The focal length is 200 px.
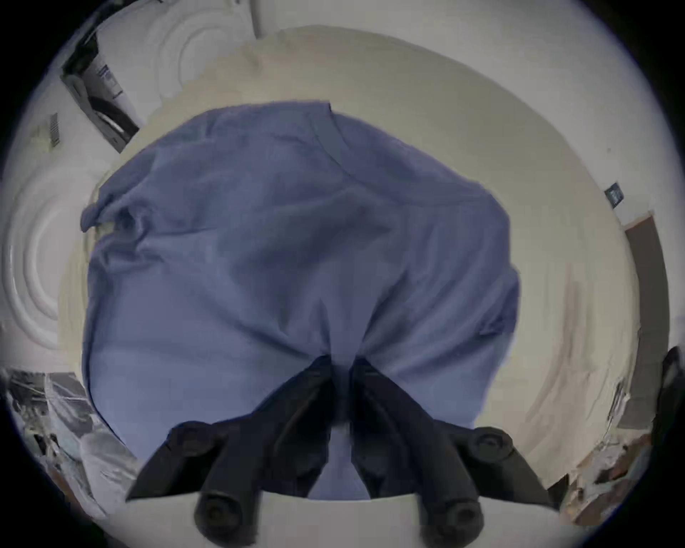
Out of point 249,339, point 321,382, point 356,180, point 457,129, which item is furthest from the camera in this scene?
point 457,129

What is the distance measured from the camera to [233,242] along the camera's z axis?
126mm

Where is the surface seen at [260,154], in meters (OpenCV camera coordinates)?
(-0.070, -0.104, 0.145)

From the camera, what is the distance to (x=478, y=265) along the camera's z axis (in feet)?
0.449

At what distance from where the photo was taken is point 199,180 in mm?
139

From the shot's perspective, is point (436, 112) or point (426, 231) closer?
point (426, 231)

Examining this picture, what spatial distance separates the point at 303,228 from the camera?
0.132m

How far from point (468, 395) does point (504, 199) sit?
202mm

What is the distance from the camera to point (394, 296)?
126 millimetres

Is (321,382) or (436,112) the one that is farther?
(436,112)

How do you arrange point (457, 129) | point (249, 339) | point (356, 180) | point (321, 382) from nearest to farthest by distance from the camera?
point (321, 382)
point (249, 339)
point (356, 180)
point (457, 129)

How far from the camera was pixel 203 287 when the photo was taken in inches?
4.90

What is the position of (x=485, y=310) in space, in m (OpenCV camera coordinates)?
(0.112, 0.028, 0.132)

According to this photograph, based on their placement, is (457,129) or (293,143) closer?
(293,143)

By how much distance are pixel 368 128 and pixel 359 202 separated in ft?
0.274

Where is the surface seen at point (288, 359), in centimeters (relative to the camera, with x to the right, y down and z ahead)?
(-3.5, 5.4, 12.0)

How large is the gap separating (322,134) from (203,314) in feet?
0.574

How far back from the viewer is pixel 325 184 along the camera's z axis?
13.9 cm

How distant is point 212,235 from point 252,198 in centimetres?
4.0

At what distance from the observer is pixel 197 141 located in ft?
0.503

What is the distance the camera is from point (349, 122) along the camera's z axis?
15.3cm

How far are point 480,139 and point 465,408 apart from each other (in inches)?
12.26

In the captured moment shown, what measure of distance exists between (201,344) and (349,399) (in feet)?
0.360
